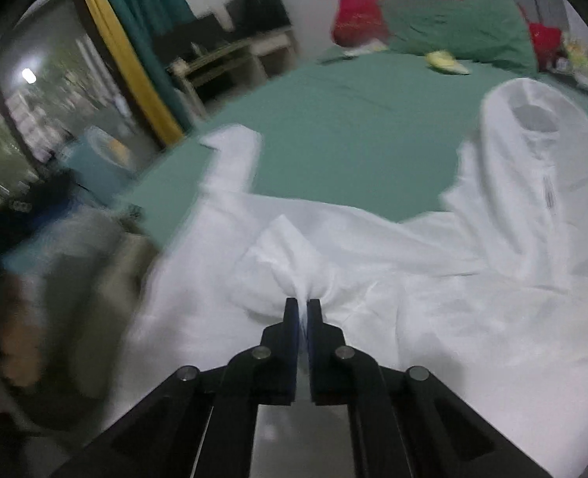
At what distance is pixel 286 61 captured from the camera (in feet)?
5.05

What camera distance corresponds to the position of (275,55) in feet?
4.91

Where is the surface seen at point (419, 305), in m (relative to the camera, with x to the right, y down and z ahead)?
(0.071, 0.037, 0.118)

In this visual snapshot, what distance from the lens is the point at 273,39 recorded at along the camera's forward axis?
130.6 centimetres

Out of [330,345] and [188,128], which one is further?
[188,128]

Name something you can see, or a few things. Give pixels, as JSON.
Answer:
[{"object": "white fabric", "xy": [293, 254]}, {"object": "garment", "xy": [454, 293]}]

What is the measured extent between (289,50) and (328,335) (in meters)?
2.07

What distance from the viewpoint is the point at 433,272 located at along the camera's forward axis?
12.6 centimetres

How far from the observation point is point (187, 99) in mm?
1317

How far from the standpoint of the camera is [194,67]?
3.893ft

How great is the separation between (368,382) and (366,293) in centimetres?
7.1

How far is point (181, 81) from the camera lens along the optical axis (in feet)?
4.01

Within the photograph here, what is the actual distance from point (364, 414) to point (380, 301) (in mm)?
83

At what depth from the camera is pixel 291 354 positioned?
3.18 inches

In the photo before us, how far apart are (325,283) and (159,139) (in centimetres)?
183.8

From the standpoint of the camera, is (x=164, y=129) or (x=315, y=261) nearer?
(x=315, y=261)

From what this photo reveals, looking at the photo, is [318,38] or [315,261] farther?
[318,38]

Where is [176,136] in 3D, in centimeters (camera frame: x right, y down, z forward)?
(-78.8, -68.8, 135.6)
